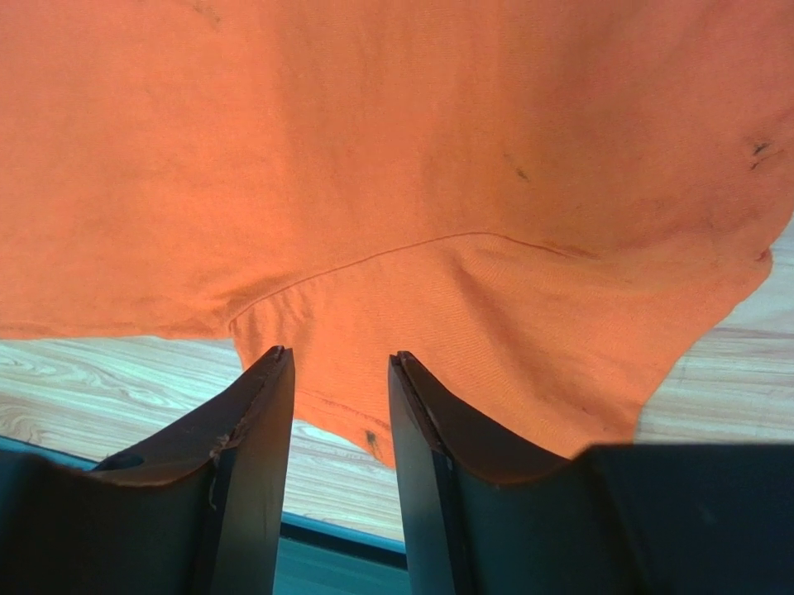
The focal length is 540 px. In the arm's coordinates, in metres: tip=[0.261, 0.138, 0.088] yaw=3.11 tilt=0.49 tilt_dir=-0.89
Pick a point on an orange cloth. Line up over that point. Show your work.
Orange cloth: pixel (473, 183)
Where the gripper would land: (403, 248)
Offset right in the picture: about 0.025 m
Offset up in the picture: about 0.029 m
Picture right, in the arm's axes = (cos(yaw), sin(yaw)) = (cos(3.11), sin(3.11)) = (-1.000, 0.032)
Picture up, in the arm's axes = (-sin(yaw), cos(yaw)) = (-0.032, -1.000)
Move = offset right * picture right + offset up * picture up = 0.025 * (-1.000, 0.032) + 0.029 * (-0.032, -1.000) = (-0.026, -0.028) m
New position = tip + move = (0.261, 0.138) + (-0.026, -0.028) = (0.235, 0.110) m
Distance to move = sqrt((-0.026)^2 + (-0.028)^2) = 0.038 m
Lined up before the move (within 0.02 m)? 0.038 >= 0.02, so no
